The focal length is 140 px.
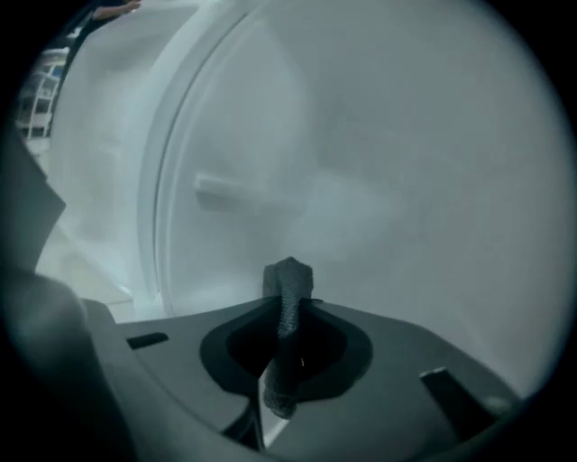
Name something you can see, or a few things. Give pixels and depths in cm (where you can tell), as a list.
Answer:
- white inner wall (378, 162)
- grey cloth (289, 298): 9.4 cm

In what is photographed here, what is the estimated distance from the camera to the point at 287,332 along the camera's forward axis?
0.274 ft

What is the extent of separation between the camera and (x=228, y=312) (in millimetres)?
66

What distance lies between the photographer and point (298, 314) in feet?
0.29

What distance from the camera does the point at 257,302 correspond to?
0.08 meters

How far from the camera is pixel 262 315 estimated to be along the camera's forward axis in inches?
2.86

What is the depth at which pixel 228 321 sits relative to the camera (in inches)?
2.28

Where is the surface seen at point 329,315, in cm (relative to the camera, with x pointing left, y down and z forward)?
(-2.2, 4.9, 6.7)

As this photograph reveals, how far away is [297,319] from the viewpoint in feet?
0.28

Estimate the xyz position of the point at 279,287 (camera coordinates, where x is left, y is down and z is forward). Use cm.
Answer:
(0.8, 4.5, 9.9)

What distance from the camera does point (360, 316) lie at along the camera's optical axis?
6.1 centimetres
